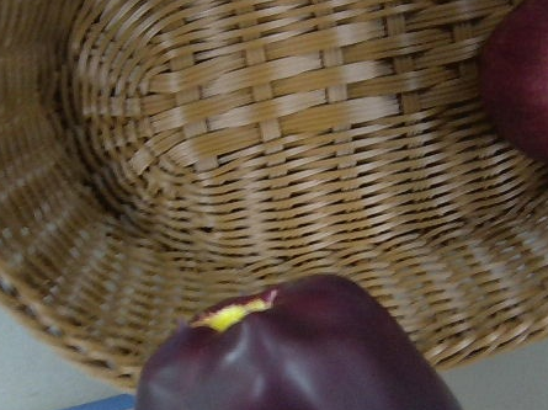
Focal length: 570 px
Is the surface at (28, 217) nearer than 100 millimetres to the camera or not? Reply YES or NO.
NO.
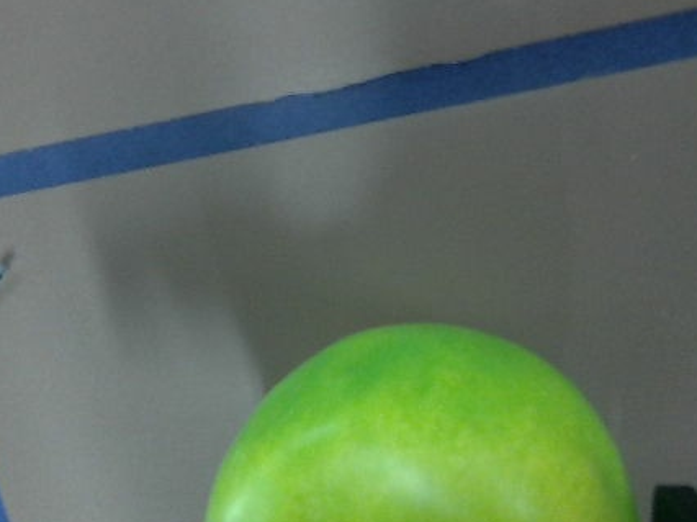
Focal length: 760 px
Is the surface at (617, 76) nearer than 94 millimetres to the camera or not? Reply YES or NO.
NO.
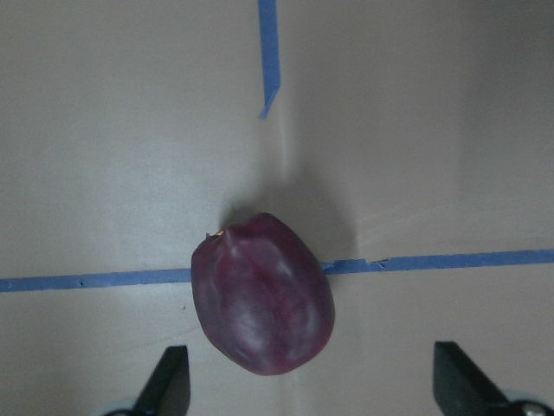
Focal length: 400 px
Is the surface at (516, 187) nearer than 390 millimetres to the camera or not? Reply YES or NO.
YES.
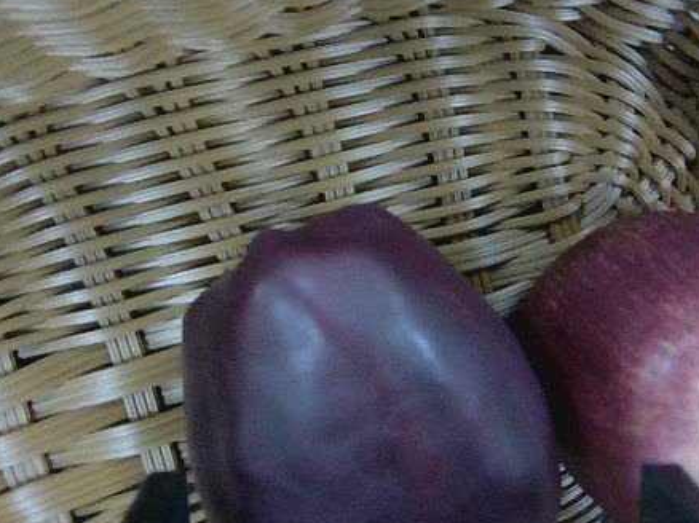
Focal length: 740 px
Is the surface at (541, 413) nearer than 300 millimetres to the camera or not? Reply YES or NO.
YES.
